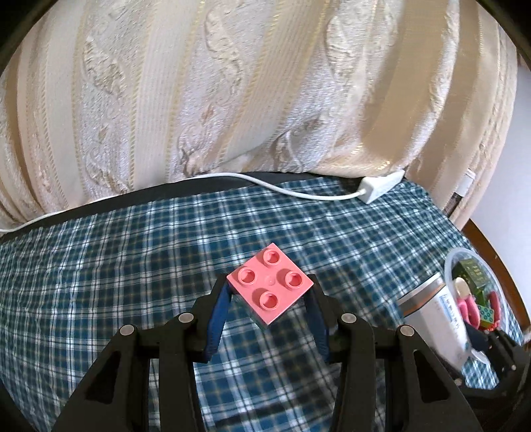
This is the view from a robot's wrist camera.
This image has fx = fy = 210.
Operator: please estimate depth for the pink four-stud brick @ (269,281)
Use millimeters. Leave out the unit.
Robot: 98
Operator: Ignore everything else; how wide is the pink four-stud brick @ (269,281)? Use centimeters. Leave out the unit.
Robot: 3.1
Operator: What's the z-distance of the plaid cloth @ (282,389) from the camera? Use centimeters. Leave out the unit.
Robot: 13.7
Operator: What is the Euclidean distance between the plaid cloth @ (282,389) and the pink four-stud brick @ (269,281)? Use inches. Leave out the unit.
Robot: 4.9
